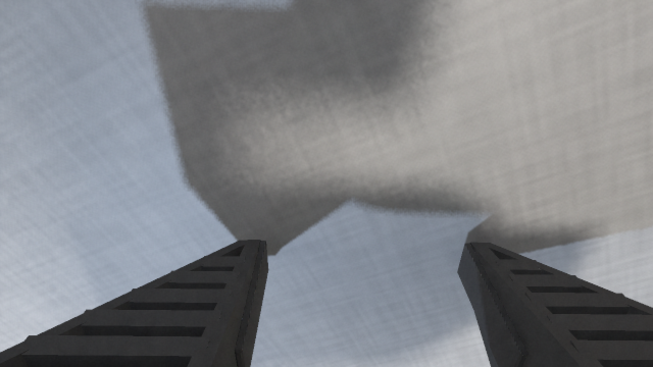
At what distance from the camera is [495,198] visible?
8.0 centimetres

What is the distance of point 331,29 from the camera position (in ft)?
0.203

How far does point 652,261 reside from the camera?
90 mm

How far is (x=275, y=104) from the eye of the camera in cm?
6.9

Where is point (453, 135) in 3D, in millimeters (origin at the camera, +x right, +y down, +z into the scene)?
(25, -9, 72)

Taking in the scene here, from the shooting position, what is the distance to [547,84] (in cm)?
6.7

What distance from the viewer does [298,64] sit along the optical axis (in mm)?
65

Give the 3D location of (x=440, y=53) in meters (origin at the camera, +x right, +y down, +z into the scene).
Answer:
(0.020, -0.022, 0.064)

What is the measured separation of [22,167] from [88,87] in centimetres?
2.6

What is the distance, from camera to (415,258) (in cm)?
9.0

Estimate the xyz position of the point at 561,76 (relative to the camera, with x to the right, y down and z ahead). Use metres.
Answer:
(0.042, -0.019, 0.066)

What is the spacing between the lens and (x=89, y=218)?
8.4cm

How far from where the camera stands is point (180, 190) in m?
0.080
